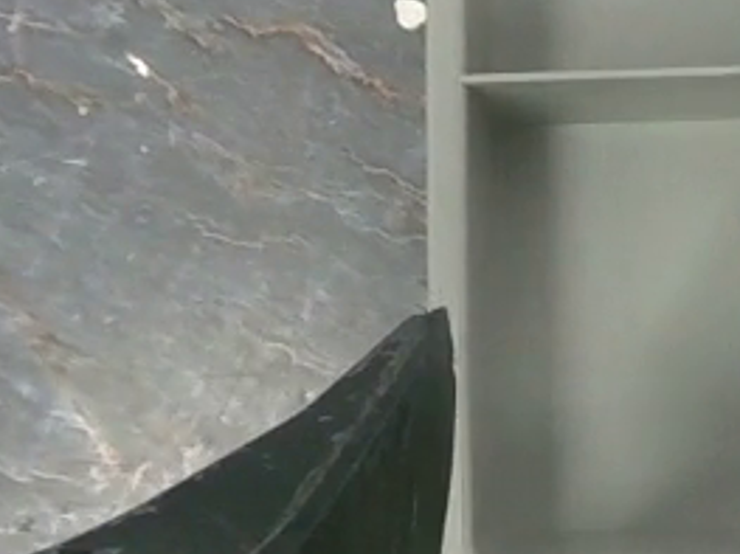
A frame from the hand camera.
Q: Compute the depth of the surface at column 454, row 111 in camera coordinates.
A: Around 0.204 m.
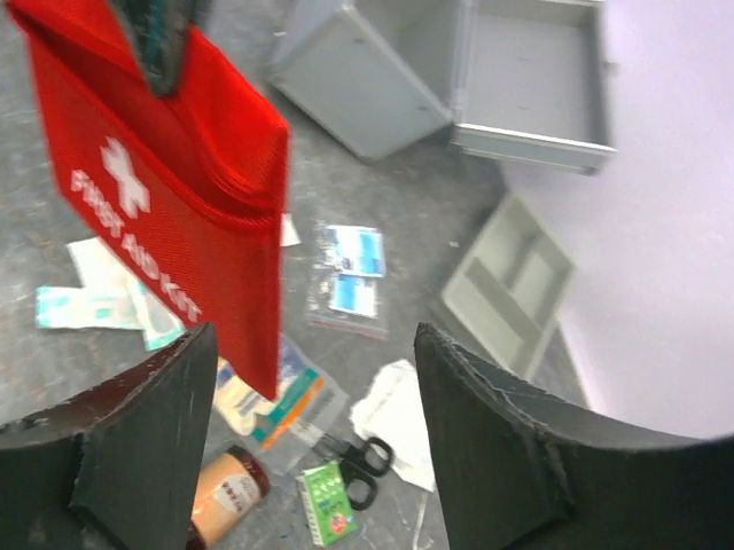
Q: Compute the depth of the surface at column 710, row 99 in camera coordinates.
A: Around 0.572 m.
